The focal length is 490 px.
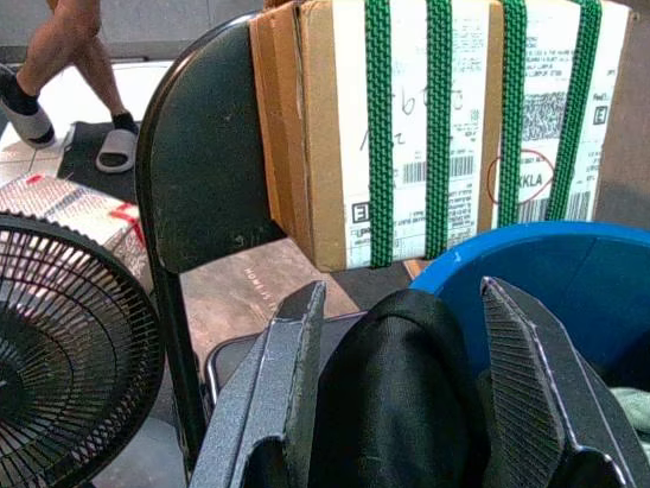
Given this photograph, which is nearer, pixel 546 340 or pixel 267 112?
pixel 546 340

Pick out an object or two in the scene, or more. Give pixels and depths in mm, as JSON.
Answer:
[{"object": "garment", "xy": [393, 404], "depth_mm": 195}]

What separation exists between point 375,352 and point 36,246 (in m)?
0.36

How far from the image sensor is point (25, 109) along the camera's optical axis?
1.31 m

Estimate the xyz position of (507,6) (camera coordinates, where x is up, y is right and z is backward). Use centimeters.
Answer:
(13.9, 10.7, -27.8)

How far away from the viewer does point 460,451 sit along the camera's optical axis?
21.0 cm

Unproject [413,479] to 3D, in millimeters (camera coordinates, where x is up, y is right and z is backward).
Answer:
(-83, 31, -172)

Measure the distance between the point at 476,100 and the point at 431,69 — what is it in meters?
0.04

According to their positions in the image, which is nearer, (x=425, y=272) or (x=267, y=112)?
(x=425, y=272)

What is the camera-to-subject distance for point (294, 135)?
28.2 centimetres

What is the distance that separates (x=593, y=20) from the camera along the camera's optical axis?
0.987 ft

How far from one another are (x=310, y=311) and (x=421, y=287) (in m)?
0.16

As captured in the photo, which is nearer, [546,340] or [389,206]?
[546,340]

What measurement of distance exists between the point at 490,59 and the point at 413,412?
0.688 feet

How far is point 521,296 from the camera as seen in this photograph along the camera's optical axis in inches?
3.81

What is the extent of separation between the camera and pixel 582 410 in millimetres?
70

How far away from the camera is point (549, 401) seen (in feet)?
0.24

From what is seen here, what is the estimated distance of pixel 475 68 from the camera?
0.28 meters
